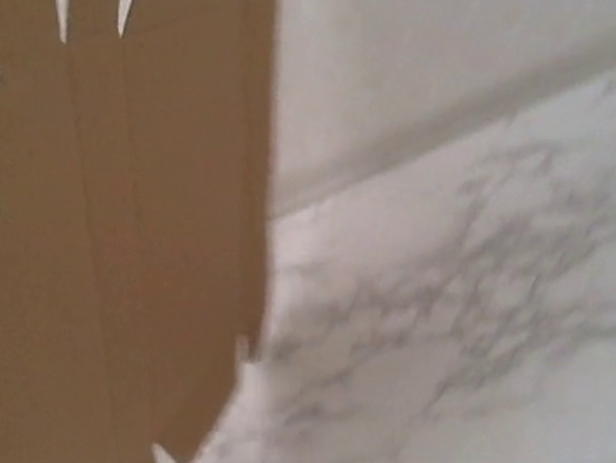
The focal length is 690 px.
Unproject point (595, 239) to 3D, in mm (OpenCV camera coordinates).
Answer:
(219, 7, 547)

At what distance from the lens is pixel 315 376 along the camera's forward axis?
586mm

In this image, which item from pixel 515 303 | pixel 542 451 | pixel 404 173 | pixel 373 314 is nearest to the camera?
pixel 542 451

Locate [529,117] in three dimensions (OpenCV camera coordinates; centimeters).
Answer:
(20.2, -10.3, 66.2)

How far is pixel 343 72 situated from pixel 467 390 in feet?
1.028

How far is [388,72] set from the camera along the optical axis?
0.661 m

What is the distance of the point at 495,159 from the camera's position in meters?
0.650

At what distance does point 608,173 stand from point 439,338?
19.1 centimetres

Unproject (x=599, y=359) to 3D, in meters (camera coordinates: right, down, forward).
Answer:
(0.200, 0.089, 0.484)

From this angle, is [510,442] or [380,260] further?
[380,260]

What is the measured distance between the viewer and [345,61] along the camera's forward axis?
0.647 meters

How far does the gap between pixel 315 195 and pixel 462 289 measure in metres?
0.219

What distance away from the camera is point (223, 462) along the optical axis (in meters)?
0.575

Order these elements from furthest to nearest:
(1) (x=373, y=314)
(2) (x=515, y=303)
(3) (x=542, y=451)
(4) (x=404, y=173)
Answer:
(4) (x=404, y=173), (1) (x=373, y=314), (2) (x=515, y=303), (3) (x=542, y=451)

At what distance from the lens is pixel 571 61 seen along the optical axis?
0.664m

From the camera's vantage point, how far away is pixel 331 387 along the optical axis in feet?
1.880

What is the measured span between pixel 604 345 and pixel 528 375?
5.4cm

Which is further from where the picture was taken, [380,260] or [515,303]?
[380,260]

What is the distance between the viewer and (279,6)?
1.976 feet

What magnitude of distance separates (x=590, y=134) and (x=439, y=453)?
1.002ft

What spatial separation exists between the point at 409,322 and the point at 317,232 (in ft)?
0.538

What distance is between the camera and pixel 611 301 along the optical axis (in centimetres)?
50.8

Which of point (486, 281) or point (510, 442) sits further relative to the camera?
point (486, 281)
